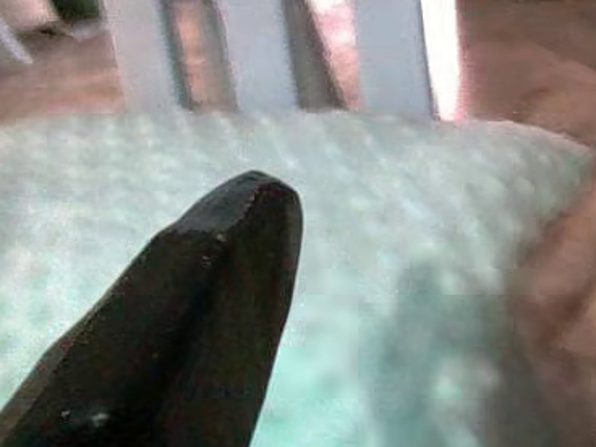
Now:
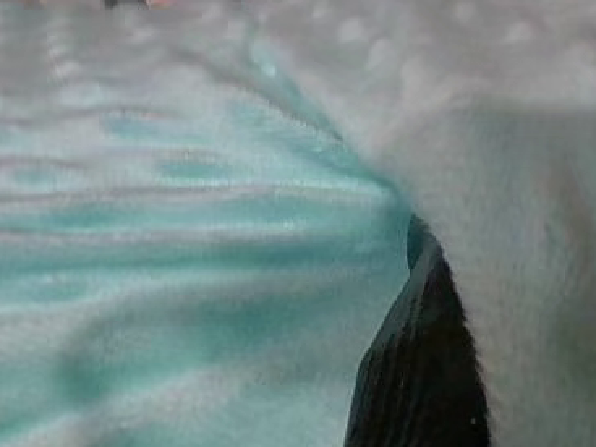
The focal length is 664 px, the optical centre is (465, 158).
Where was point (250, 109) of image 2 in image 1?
out of view
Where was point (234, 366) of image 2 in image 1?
out of view
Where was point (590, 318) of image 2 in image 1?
out of view
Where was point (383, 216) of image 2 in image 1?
out of view
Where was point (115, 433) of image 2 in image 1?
out of view
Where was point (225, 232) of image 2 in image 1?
out of view
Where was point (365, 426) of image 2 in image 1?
on the gripper
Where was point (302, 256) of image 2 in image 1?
out of view
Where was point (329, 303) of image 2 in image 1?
out of view
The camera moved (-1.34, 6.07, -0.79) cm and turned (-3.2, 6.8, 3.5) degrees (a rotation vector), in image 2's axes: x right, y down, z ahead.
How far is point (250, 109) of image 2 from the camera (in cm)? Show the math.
In image 1: out of view, so can't triangulate
Estimated depth: about 12.0 cm
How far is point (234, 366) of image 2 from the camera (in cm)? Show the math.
In image 1: out of view, so can't triangulate
Estimated depth: about 9.5 cm
